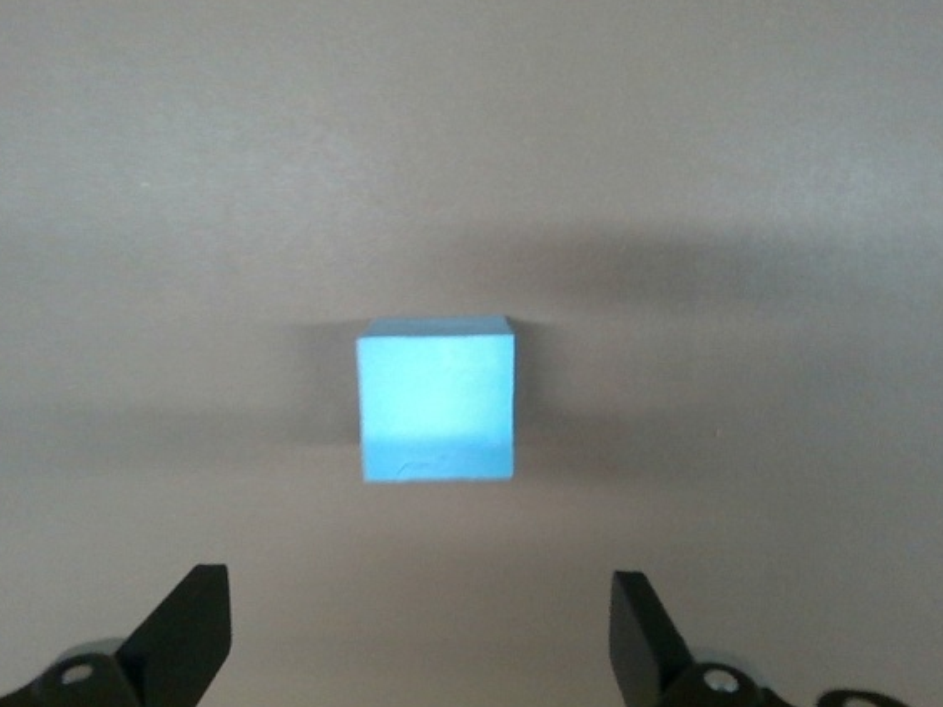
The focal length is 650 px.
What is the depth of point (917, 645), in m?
0.35
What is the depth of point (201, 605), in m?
0.13
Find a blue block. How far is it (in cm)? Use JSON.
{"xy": [435, 373], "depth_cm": 25.3}
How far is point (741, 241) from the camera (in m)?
0.30
